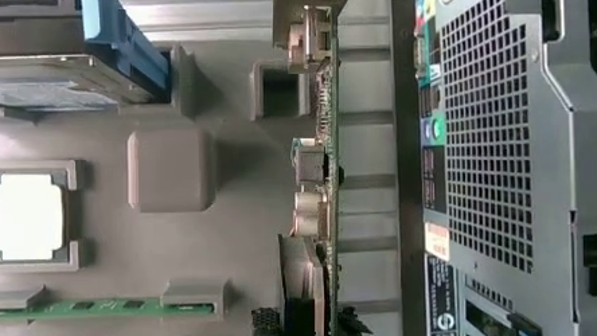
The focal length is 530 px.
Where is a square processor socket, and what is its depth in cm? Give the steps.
Location: (30, 194)
Endpoints: (29, 161), (31, 272)
Size in the image = √((31 - 29)² + (272 - 161)²) = 111 px
True size ≈ 6.4 cm
Distance = focal length · true size / size in the image = 530 · 6.4 / 111 = 30.6 cm
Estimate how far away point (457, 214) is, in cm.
26.3
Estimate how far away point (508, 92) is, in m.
0.207
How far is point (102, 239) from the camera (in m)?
0.319
